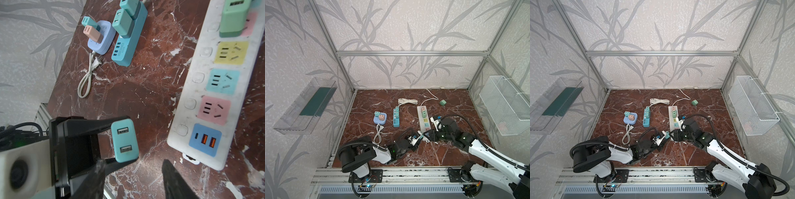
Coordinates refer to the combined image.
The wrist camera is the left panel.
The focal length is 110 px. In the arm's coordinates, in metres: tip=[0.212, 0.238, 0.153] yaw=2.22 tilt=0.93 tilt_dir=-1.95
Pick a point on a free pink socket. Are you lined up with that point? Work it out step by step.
Free pink socket: at (214, 109)
Going straight down, the gripper lands at: (175, 148)
Error right in the image ~ 0.070 m
Error up in the image ~ 0.055 m
Image right, in the arm's axes = (cos(yaw), sin(yaw)) = (cos(2.22), sin(2.22)) = (-0.605, 0.797)
Image up, in the arm's axes = (-sin(yaw), cos(yaw)) = (-0.797, -0.605)
Move = error right * image right + error up * image up = 0.070 * (-0.605, 0.797) + 0.055 * (-0.797, -0.605) = (-0.086, 0.023) m
New position = tip + move = (0.212, 0.238) + (-0.086, 0.023) = (0.126, 0.261) m
Length of the move = sqrt((-0.086)**2 + 0.023**2) = 0.089 m
Lined up (within 0.02 m)? 0.089 >= 0.02, so no
